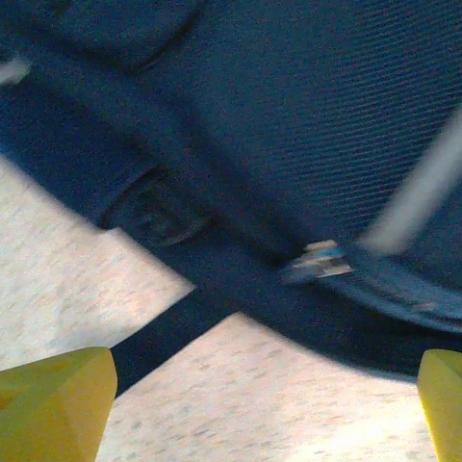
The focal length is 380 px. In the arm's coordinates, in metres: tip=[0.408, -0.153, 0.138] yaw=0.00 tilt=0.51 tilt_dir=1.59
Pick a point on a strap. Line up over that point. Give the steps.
Strap: pixel (174, 326)
Where the gripper would land: (268, 315)
Gap right in the image ≈ -0.056 m
Gap up in the image ≈ -0.017 m
Image right, in the arm's axes = (cos(yaw), sin(yaw)) = (cos(0.00), sin(0.00)) = (1.000, 0.000)
Image up, in the arm's axes = (-sin(yaw), cos(yaw)) = (0.000, 1.000)
Move = gap right * image right + gap up * image up = -0.056 * (1.000, 0.000) + (-0.017) * (0.000, 1.000) = (-0.056, -0.017) m
Goal = tip + move = (0.408, -0.153) + (-0.056, -0.017) = (0.352, -0.170) m
Length of the move = sqrt((-0.056)^2 + (-0.017)^2) = 0.059 m
Lined up to begin with (within 0.02 m)? 0.059 >= 0.02, so no
